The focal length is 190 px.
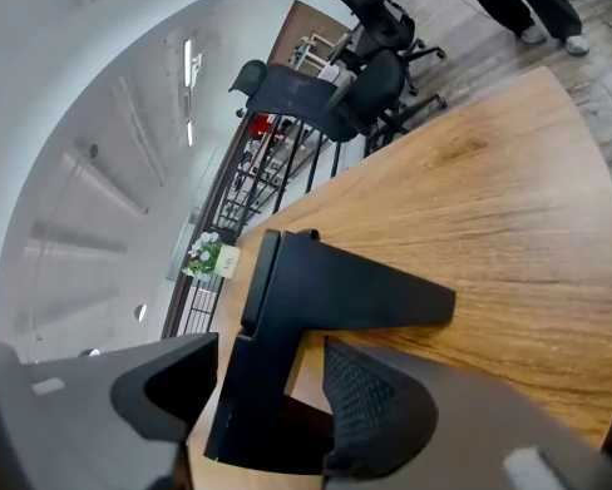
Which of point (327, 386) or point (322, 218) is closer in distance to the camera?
point (327, 386)

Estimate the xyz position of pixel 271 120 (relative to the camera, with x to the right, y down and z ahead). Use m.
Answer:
(-0.300, -1.223, 1.645)

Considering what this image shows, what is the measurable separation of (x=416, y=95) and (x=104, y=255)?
237.87 inches

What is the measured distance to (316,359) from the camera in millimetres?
175

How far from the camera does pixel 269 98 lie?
3.019ft

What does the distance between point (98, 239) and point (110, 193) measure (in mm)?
1161

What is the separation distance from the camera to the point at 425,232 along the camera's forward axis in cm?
13.2

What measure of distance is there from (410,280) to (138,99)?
477.5cm

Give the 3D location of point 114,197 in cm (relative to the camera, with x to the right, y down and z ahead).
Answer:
(-420.6, -111.1, 286.4)

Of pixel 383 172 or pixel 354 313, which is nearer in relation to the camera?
pixel 354 313

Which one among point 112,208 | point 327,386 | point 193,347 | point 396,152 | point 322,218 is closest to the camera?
point 193,347

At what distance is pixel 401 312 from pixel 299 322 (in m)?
0.054

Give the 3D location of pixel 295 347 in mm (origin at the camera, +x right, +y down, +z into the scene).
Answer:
(-4, 46, 79)

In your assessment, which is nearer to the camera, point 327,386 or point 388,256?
point 327,386

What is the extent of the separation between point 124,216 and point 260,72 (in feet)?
17.109

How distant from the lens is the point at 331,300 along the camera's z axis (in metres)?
0.086

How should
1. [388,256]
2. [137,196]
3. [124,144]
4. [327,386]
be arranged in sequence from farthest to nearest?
[137,196] > [124,144] > [388,256] > [327,386]

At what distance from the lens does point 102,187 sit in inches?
91.95

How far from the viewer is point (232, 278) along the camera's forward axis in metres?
0.681

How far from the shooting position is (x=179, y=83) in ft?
9.772

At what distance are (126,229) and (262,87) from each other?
552.2cm

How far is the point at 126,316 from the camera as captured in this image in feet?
12.370

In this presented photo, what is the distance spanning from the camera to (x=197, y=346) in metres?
0.063
